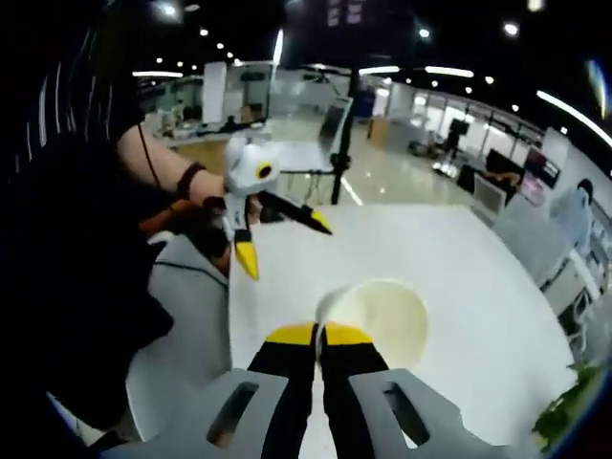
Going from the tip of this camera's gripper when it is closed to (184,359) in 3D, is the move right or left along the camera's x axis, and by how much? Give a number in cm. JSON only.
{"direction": "left", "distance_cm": 23.1}

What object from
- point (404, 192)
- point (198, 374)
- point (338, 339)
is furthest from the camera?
point (404, 192)

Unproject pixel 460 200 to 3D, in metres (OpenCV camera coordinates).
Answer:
(2.699, -0.607, 3.097)

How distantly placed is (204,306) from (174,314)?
8.2cm

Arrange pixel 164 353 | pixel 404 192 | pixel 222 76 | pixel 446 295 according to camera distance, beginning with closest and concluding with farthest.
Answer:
1. pixel 164 353
2. pixel 446 295
3. pixel 404 192
4. pixel 222 76

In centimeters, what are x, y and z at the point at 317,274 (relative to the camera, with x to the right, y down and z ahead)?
(0.3, 10.4, 49.1)

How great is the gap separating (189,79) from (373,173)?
5.524 metres

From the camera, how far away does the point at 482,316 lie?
40.4 centimetres

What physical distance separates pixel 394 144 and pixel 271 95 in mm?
3629

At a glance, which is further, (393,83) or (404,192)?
(393,83)

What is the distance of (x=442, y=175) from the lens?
3.995 metres

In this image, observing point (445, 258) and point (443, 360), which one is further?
point (445, 258)

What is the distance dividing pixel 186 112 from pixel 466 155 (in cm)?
745.1

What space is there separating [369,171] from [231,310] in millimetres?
3417

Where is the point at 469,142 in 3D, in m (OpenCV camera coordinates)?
(3.767, -2.246, 3.605)

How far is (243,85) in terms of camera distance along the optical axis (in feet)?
13.826

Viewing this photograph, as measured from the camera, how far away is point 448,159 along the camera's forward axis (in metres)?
3.990

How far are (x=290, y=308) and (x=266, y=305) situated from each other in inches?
2.04

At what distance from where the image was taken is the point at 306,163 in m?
0.657

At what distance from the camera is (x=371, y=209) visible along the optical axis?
76.8 centimetres

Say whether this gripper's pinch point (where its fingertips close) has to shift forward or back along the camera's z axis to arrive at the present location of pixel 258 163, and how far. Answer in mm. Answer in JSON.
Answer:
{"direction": "forward", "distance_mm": 128}

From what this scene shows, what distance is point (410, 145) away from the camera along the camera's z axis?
176.21 inches

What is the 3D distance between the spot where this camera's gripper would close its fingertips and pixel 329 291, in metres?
0.338

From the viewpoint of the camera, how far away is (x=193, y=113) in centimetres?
420.7

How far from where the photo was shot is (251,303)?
403mm

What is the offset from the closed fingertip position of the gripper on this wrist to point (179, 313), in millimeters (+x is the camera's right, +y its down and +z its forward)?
(-248, 83, 143)

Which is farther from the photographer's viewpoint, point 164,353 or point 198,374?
point 198,374
